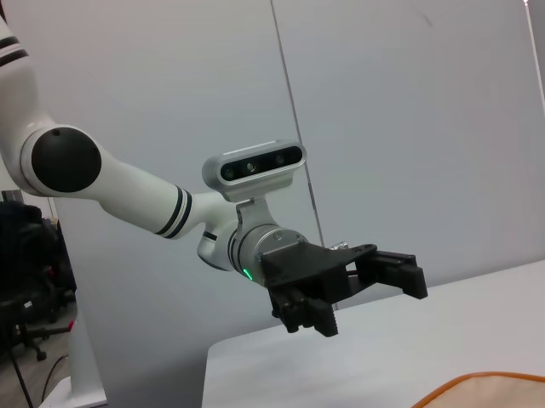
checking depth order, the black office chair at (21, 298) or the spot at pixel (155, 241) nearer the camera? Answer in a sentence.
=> Between the black office chair at (21, 298) and the spot at pixel (155, 241), the one more in the foreground is the spot at pixel (155, 241).
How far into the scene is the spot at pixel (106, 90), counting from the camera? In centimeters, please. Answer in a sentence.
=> Along the camera's viewing axis, the spot at pixel (106, 90) is 83.0 centimeters out.
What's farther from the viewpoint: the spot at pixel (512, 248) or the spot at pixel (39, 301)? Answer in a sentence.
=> For the spot at pixel (512, 248) versus the spot at pixel (39, 301), the deeper object is the spot at pixel (39, 301).
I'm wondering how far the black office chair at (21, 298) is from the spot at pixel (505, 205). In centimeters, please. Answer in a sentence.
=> Between the spot at pixel (505, 205) and the black office chair at (21, 298), the distance is 398.0 centimeters.
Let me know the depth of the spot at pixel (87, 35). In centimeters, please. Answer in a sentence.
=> From the lens, the spot at pixel (87, 35) is about 81.7 centimeters away.
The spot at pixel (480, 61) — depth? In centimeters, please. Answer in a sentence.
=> As far as I can tell, the spot at pixel (480, 61) is 86.6 centimeters from the camera.
